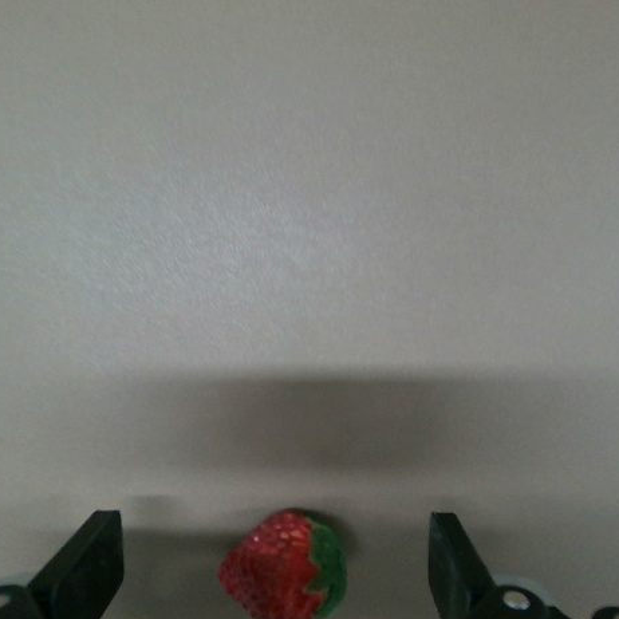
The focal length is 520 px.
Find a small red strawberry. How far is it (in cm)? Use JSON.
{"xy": [286, 572], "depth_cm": 14.7}
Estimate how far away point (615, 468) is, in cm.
16.8
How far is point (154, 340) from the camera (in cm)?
16.6
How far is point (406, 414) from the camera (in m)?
0.167
